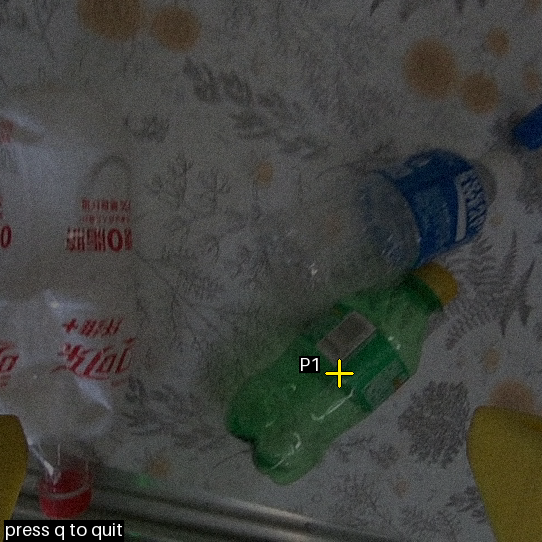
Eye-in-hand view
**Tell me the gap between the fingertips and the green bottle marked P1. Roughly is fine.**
I'd put it at 6 in.

